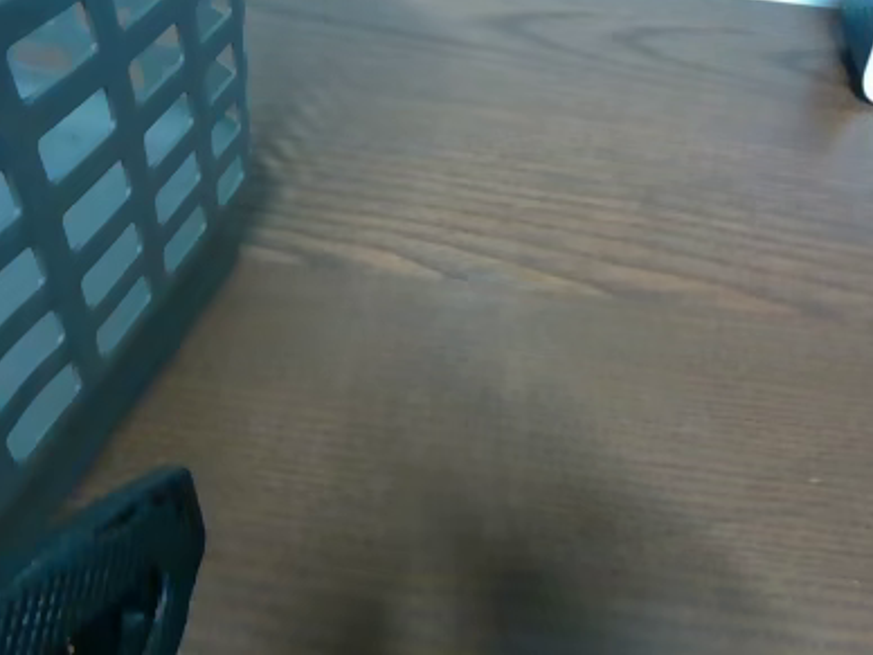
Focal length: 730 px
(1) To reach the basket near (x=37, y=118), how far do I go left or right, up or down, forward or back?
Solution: left 113 mm, up 28 mm, forward 87 mm
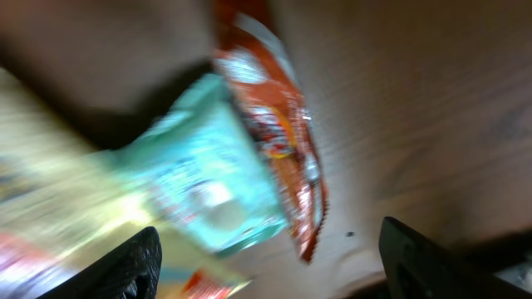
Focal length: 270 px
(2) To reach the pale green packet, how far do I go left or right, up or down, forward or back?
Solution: left 36 mm, up 9 mm, forward 50 mm
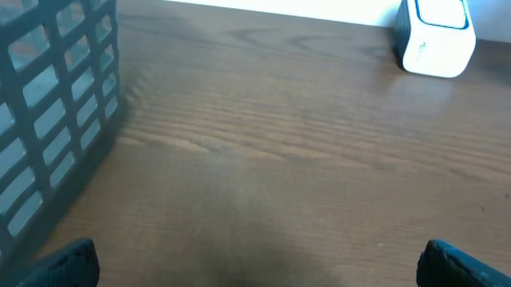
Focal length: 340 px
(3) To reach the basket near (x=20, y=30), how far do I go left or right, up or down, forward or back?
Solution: left 107 mm, up 50 mm, forward 87 mm
